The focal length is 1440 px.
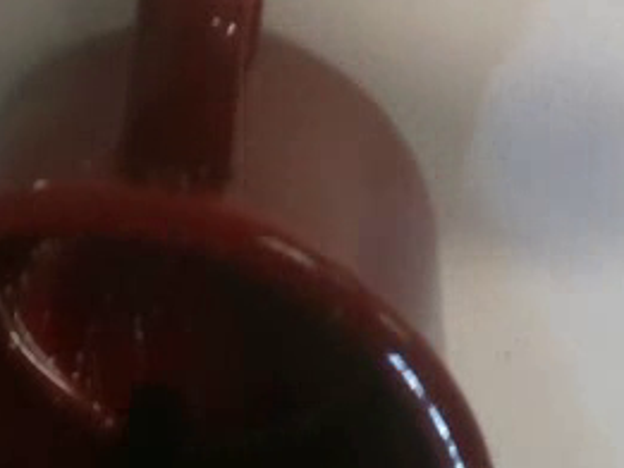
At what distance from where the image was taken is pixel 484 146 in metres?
0.262

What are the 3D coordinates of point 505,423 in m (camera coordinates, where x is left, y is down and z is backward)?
(-0.037, 0.037, -0.286)

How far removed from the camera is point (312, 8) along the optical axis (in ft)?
0.828

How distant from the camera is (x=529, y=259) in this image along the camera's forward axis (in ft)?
0.890

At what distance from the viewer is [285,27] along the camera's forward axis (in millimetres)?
253

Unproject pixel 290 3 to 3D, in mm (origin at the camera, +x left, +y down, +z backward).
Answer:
(4, -40, -252)

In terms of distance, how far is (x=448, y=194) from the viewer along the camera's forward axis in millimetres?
266

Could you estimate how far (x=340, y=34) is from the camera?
25.4 cm

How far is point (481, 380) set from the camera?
28.3 centimetres

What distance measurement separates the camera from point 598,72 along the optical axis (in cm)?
25.6

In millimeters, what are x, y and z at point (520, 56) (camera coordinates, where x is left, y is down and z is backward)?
(-36, -31, -255)

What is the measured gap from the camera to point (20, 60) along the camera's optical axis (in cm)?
25.8
